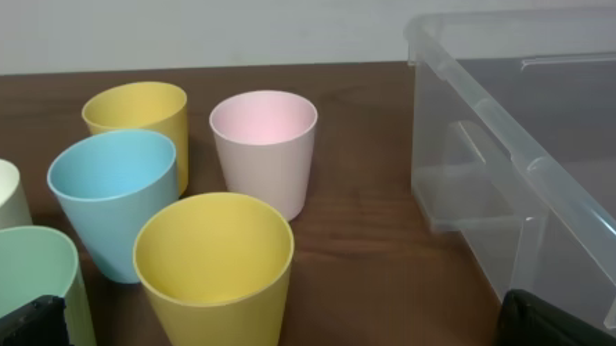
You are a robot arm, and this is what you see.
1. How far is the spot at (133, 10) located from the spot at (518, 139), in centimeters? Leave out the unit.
48.3
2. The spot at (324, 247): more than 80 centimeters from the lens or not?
no
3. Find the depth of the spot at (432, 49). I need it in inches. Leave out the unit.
11.2
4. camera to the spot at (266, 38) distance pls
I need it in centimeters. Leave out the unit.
56.4
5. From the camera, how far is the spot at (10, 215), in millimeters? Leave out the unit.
247
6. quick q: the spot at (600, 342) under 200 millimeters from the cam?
yes
